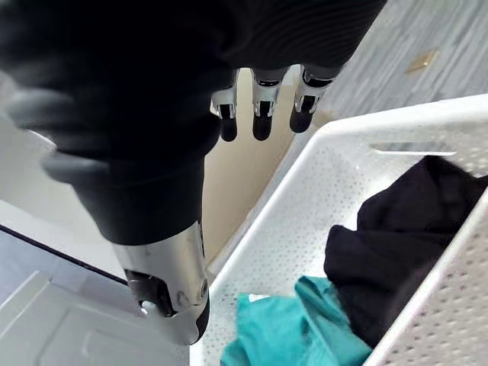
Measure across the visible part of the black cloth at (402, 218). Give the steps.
Physical size ≈ 19.6 cm
Edge pixels: (342, 303), (444, 160)
Apparent size = √((444 − 342)² + (303 − 160)²) = 176 px
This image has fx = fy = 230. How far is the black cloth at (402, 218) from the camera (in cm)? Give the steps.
Distance = focal length × physical size / apparent size = 230 × 19.6 / 176 = 25.6 cm
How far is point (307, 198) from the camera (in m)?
0.367
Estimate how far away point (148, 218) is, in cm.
5.5
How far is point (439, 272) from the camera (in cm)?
14.4
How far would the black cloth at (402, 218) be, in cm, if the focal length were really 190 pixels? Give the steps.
Distance = focal length × physical size / apparent size = 190 × 19.6 / 176 = 21.2 cm
